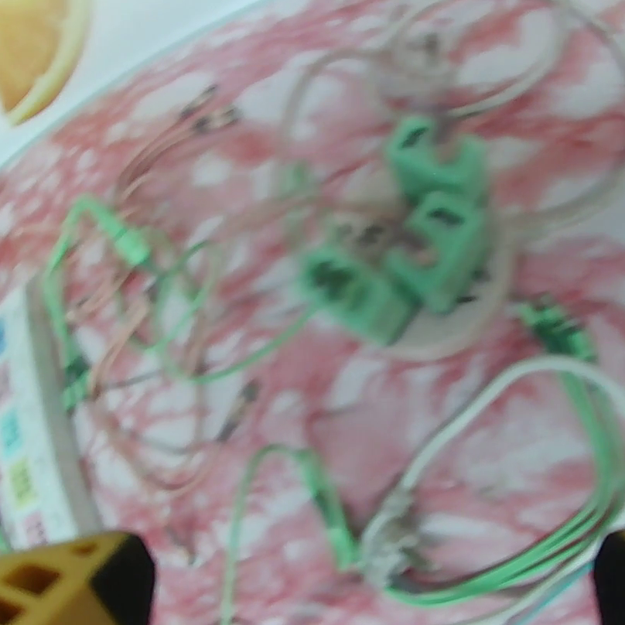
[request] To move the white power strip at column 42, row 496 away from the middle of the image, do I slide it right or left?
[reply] Left
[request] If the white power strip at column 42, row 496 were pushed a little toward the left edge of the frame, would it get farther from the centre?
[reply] Yes
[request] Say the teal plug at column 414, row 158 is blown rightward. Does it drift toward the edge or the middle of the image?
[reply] The edge
